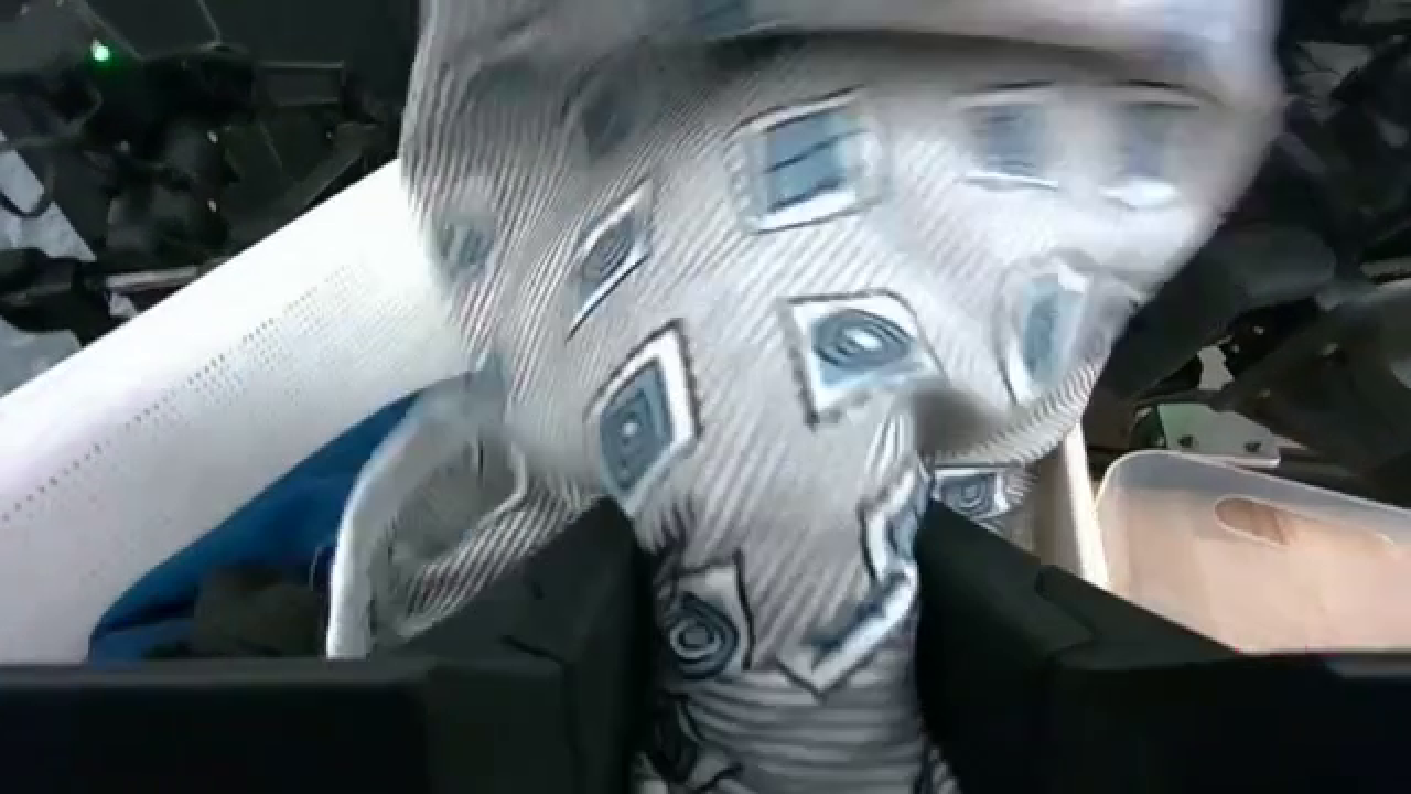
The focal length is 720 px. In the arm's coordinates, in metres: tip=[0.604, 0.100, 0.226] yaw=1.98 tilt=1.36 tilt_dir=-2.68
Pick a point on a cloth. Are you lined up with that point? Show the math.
Cloth: pixel (810, 219)
Spot straight below the gripper: (769, 518)
Error right in the picture ≈ 0.014 m
Error up in the picture ≈ 0.015 m
Picture right, in the arm's axes = (cos(yaw), sin(yaw)) = (cos(1.98), sin(1.98)) = (-0.398, 0.917)
Picture up, in the arm's axes = (-sin(yaw), cos(yaw)) = (-0.917, -0.398)
Move = error right * picture right + error up * picture up = 0.014 * (-0.398, 0.917) + 0.015 * (-0.917, -0.398) = (-0.019, 0.007) m
Target = tip + move = (0.604, 0.100) + (-0.019, 0.007) = (0.585, 0.107) m
Length of the move = sqrt((-0.019)^2 + 0.007^2) = 0.02025 m
Lined up (within 0.02 m)? 0.02025 >= 0.02, so no
